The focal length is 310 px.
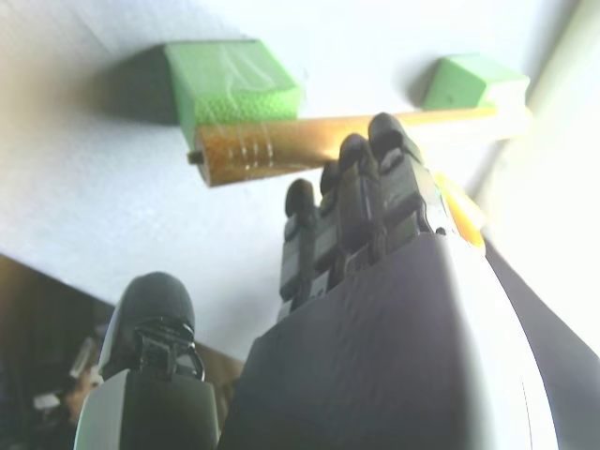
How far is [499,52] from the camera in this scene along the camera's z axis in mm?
331

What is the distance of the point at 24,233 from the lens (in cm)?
22.5

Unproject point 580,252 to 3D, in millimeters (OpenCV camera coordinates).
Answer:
(409, 21, 481)

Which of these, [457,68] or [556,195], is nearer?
[457,68]

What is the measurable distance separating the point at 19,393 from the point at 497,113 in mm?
1471

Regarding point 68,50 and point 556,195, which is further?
point 556,195

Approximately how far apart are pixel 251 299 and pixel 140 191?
11.11 inches

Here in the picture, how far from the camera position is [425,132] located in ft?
0.745

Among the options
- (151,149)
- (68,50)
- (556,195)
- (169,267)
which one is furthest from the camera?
(556,195)

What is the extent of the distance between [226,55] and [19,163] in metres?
0.147

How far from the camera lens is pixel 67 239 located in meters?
0.247

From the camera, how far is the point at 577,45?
356 millimetres

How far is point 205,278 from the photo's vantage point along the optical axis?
1.276ft

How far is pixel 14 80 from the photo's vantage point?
0.158 metres

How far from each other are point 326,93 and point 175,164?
0.452ft

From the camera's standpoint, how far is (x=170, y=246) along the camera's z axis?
0.312 m

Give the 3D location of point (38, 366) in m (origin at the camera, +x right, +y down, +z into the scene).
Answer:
(-0.972, 0.437, 1.037)

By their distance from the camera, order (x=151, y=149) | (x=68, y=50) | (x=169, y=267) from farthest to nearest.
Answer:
(x=169, y=267) → (x=151, y=149) → (x=68, y=50)

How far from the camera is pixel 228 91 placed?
15.7cm

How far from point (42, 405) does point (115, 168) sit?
1275mm

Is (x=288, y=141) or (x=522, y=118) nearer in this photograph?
(x=288, y=141)

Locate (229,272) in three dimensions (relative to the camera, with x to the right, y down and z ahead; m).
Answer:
(-0.120, 0.043, 0.402)

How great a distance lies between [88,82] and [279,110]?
113 millimetres
